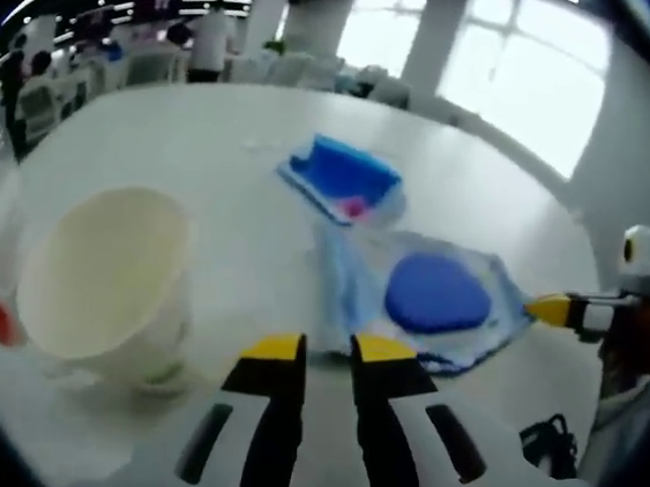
- the blue packet @ (x=344, y=179) distance from lens: 25.7 cm
- depth reading for pixel (x=166, y=398): 8.8 cm
- depth gap pixel (x=492, y=84) vs pixel (x=345, y=192): 138.4 cm
- pixel (x=462, y=294)-pixel (x=327, y=395) closer to camera: pixel (x=327, y=395)
